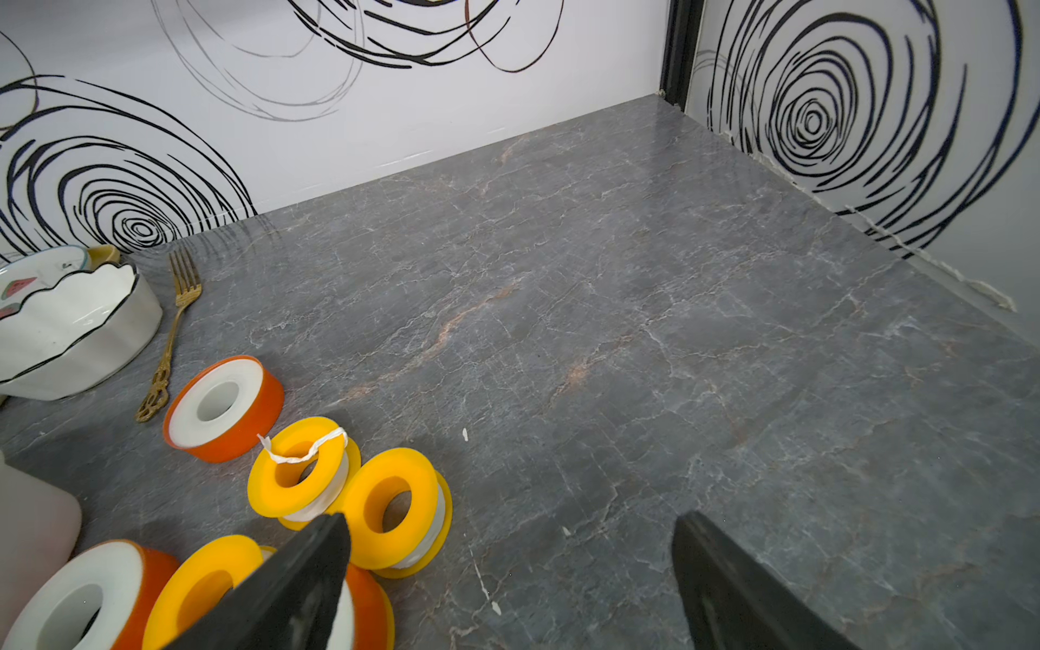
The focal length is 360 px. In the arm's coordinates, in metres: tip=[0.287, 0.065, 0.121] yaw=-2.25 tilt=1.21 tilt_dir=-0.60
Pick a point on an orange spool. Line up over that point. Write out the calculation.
Orange spool: pixel (214, 425)
Going straight down, the gripper lands at: (560, 601)
Gap right in the image ≈ -0.228 m
Gap up in the image ≈ 0.093 m
Image right, in the arm's axes = (cos(yaw), sin(yaw)) = (cos(-2.25), sin(-2.25)) = (-0.628, -0.778)
Image up, in the arm's axes = (-sin(yaw), cos(yaw)) = (0.778, -0.628)
Move = gap right · image right + gap up · image up = -0.228 · (-0.628, -0.778) + 0.093 · (0.778, -0.628) = (0.216, 0.119) m
New position = tip + move = (0.287, 0.065) + (0.216, 0.119) = (0.503, 0.184) m
Distance to move = √(0.216² + 0.119²) = 0.247 m
Lined up to begin with (within 0.02 m)? 0.247 ≥ 0.02, so no
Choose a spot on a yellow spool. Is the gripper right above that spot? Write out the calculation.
Yellow spool: pixel (395, 553)
Going straight down, the gripper lands at: (560, 601)
Gap right in the image ≈ -0.077 m
Gap up in the image ≈ 0.016 m
Image right, in the arm's axes = (cos(yaw), sin(yaw)) = (cos(-2.25), sin(-2.25)) = (-0.628, -0.778)
Image up, in the arm's axes = (-sin(yaw), cos(yaw)) = (0.778, -0.628)
Move = gap right · image right + gap up · image up = -0.077 · (-0.628, -0.778) + 0.016 · (0.778, -0.628) = (0.061, 0.050) m
New position = tip + move = (0.287, 0.065) + (0.061, 0.050) = (0.348, 0.115) m
Distance to move = √(0.061² + 0.050²) = 0.079 m
Lined up (within 0.02 m)? 0.079 ≥ 0.02, so no
